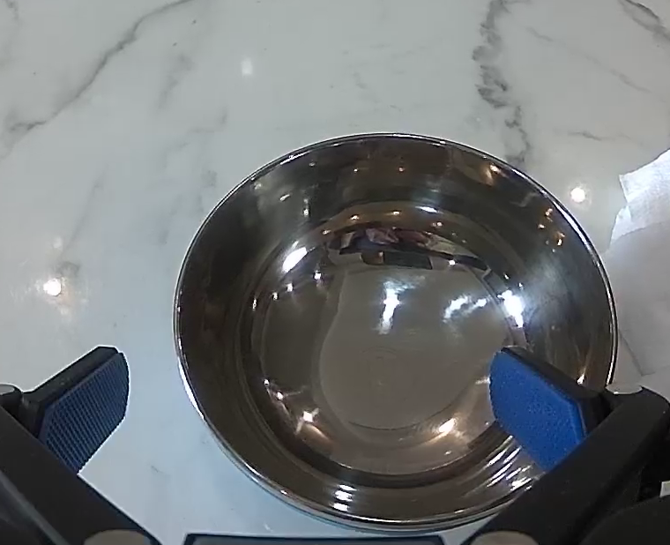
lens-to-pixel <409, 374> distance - 0.19 m.
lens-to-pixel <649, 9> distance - 0.39 m.
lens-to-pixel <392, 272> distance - 0.21 m.
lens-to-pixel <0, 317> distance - 0.26 m.
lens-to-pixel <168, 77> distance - 0.34 m.
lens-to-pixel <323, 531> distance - 0.22 m.
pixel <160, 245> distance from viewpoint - 0.28 m.
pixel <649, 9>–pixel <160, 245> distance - 0.35 m.
